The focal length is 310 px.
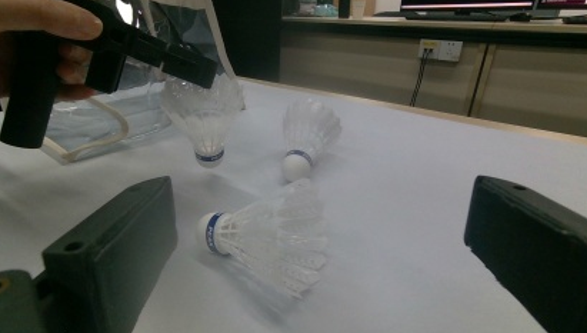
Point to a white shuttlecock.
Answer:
(203, 117)

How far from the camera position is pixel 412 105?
1503mm

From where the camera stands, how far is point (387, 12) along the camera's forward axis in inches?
64.08

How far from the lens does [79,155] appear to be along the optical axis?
322mm

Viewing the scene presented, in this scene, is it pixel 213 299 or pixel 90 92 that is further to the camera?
pixel 90 92

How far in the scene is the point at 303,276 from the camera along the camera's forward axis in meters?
0.18

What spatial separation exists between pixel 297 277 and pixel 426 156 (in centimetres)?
21.9

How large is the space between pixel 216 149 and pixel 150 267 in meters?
0.21

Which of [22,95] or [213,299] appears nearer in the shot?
[213,299]

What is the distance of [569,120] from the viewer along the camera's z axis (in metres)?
1.22

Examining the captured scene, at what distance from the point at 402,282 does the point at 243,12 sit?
1.27 m

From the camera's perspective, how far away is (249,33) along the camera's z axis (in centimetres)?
127.6

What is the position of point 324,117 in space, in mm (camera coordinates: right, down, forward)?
(30, -47, 298)

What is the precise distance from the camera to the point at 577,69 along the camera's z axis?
114.8cm

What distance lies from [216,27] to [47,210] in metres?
0.28

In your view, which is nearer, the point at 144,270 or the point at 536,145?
the point at 144,270

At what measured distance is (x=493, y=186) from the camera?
0.279 feet

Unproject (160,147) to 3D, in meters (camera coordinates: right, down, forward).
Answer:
(-0.150, -0.021, 0.351)
